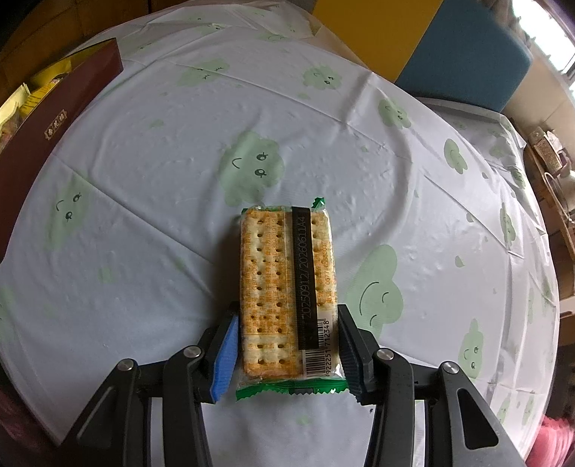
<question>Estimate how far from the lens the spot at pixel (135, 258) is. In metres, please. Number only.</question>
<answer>0.115</answer>
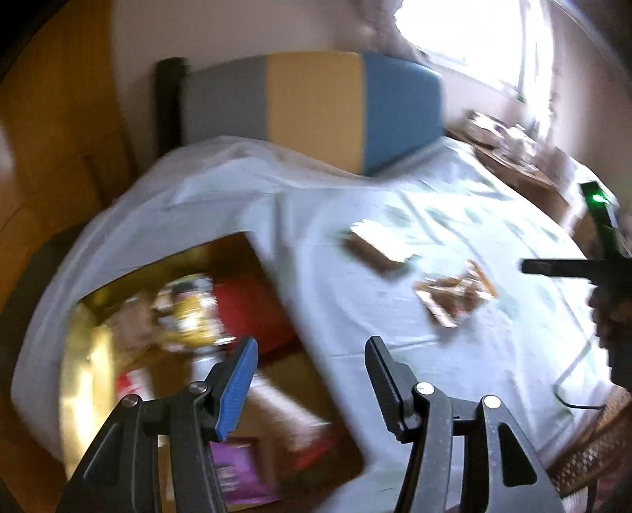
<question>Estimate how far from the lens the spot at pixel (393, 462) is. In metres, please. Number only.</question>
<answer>0.154</answer>
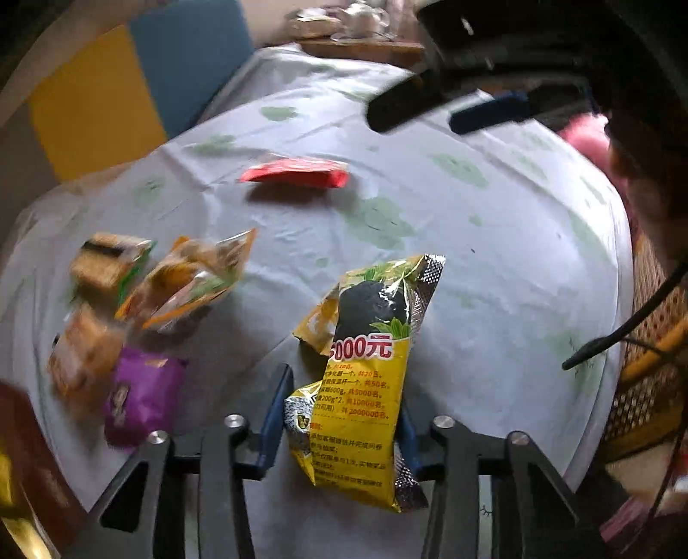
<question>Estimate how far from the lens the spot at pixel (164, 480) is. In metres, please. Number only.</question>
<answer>0.047</answer>
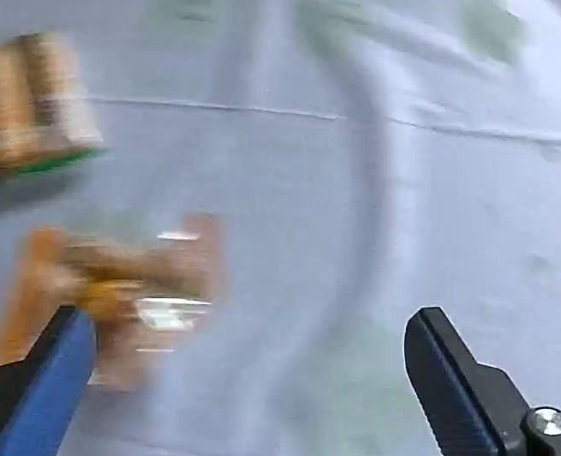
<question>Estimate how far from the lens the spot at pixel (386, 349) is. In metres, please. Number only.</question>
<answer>0.210</answer>
